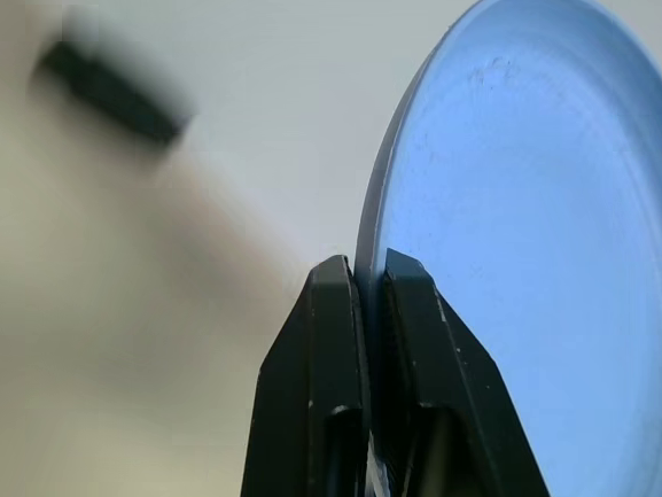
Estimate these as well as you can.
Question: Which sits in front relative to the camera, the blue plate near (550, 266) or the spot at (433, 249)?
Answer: the spot at (433, 249)

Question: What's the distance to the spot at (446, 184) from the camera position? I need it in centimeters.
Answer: 13.2 centimeters

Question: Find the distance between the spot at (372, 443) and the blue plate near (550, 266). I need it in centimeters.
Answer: 11.0 centimeters

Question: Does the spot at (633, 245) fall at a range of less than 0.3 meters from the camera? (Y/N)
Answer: Y

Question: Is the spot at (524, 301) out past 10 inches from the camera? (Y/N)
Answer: N

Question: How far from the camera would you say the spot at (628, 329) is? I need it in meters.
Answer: 0.182 meters

